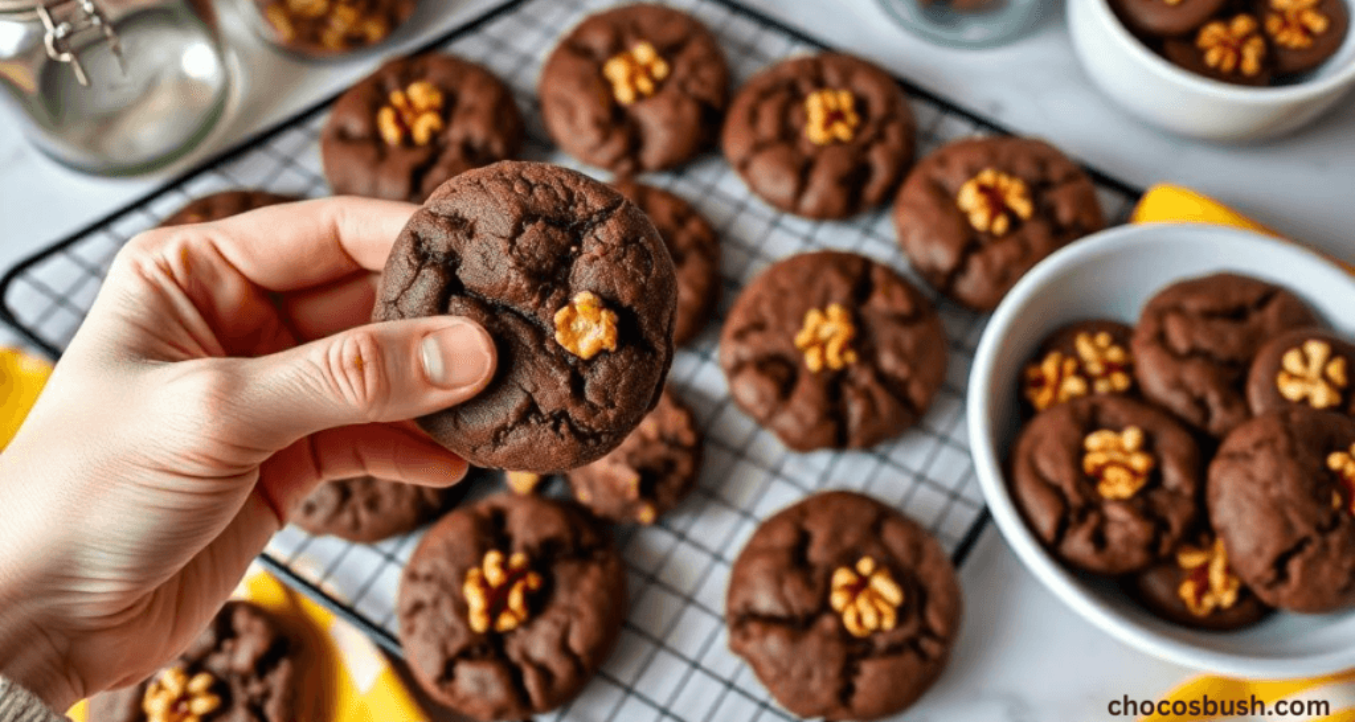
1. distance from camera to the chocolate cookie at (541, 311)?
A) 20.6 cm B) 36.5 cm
B
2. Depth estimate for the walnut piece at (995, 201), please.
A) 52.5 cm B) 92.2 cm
A
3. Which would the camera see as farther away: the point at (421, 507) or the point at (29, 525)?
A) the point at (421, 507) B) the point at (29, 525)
A
